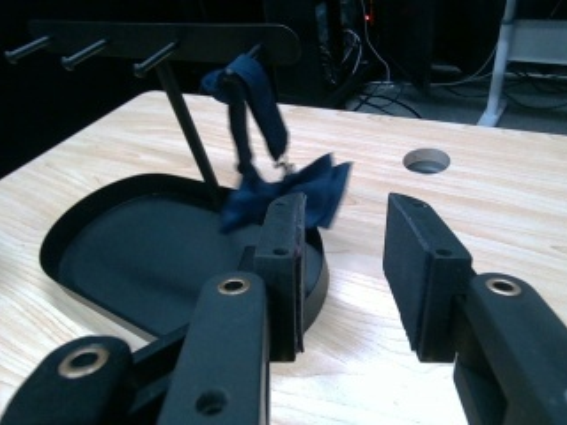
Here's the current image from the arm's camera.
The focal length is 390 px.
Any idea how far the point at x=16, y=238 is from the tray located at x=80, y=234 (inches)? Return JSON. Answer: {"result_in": 3}
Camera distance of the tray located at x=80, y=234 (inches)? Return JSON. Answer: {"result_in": 17}
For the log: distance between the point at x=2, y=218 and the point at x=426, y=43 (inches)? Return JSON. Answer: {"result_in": 58}
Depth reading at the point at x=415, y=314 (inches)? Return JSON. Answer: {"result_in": 3}
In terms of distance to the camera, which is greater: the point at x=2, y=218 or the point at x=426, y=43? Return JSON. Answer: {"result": "point at x=426, y=43"}
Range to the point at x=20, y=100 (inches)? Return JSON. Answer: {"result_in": 41}
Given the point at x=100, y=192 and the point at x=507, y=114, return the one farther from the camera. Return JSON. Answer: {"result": "point at x=507, y=114"}
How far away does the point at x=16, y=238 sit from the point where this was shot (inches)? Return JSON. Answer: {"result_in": 18}
